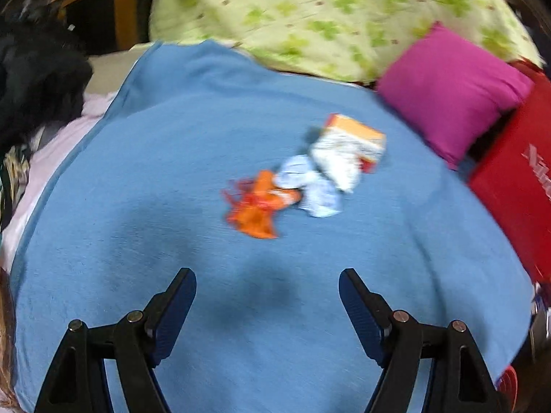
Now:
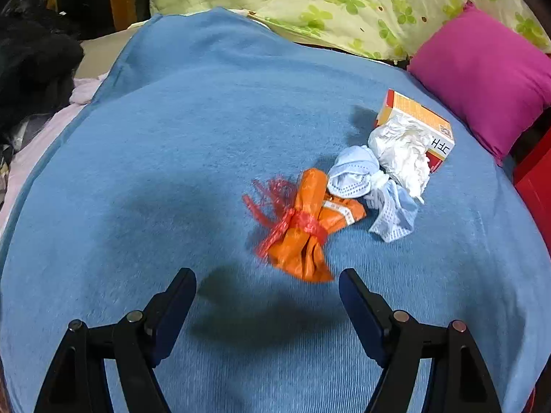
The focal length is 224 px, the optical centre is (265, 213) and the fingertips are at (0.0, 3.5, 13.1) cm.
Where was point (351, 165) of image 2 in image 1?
[290, 168]
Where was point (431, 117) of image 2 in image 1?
[365, 131]
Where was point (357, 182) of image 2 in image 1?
[294, 178]
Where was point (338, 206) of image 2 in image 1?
[281, 193]
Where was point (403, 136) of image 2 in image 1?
[335, 147]
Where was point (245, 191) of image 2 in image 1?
[221, 187]
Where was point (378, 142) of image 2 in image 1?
[315, 151]
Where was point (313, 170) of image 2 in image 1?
[265, 171]
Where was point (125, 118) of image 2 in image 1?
[135, 135]
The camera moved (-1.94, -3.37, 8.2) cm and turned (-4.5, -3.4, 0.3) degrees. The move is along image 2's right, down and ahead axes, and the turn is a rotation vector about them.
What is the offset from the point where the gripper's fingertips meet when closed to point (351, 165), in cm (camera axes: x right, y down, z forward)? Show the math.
Same point in image 1: (290, 168)
Lens distortion: too large to triangulate
Depth by eye: about 14.4 cm
Right of the camera: about 5.9 cm
Down from the camera: about -3.3 cm
Offset = (right, down, depth) - fingertips = (5.9, -3.3, 14.4) - (0.0, 3.5, 13.1) = (5.9, -6.8, 1.3) cm
Would closing now pinch that exact spot? no
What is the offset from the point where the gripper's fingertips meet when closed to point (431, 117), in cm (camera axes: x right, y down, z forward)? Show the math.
Same point in image 1: (365, 131)
Lens distortion: too large to triangulate
Depth by eye: about 16.5 cm
Right of the camera: about 16.9 cm
Down from the camera: about -9.8 cm
Offset = (right, down, depth) - fingertips = (16.9, -9.8, 16.5) - (0.0, 3.5, 13.1) = (16.9, -13.3, 3.4) cm
Would closing now pinch that exact spot? no
